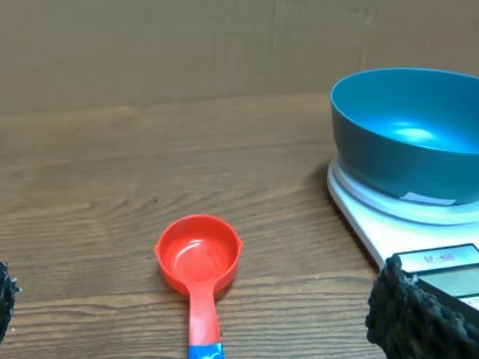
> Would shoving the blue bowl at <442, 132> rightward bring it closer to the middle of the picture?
No.
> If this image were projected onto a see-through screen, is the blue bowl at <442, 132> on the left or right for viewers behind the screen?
Left.
